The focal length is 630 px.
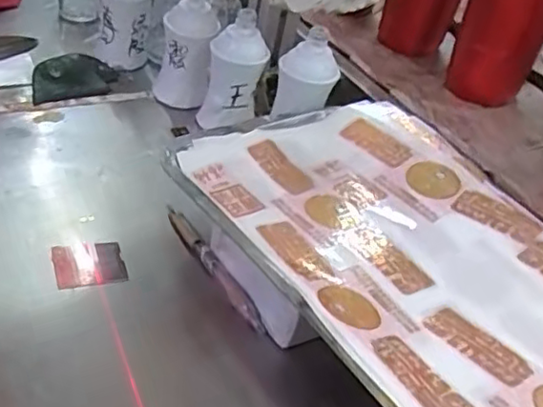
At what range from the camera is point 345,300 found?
40.4cm

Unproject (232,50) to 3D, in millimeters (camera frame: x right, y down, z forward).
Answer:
(-38, -144, 592)

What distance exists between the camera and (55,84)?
0.616m

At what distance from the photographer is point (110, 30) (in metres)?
0.658

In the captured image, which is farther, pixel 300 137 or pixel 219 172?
pixel 300 137

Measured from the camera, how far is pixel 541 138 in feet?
2.221

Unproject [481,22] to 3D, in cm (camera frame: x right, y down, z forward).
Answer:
(20.8, -18.3, 67.5)

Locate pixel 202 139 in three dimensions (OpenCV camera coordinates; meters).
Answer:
(-0.056, -0.051, 0.501)

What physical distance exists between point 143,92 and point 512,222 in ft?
1.245

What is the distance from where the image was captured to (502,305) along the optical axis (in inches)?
16.95

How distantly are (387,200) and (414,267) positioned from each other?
6.9cm

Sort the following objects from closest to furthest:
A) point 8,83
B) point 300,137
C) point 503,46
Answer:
1. point 300,137
2. point 8,83
3. point 503,46

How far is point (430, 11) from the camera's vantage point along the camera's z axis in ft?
2.471

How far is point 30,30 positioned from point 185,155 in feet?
1.200

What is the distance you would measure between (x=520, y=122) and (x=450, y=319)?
0.351 m

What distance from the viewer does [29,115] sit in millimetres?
585

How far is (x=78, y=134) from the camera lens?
1.892 ft

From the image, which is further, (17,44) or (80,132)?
(17,44)

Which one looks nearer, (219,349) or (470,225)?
(219,349)

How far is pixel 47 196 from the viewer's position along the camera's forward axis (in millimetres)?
501

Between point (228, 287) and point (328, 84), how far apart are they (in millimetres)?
225

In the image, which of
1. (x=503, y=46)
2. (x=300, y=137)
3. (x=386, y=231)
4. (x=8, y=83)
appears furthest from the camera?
(x=503, y=46)

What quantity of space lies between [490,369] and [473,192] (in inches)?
6.56
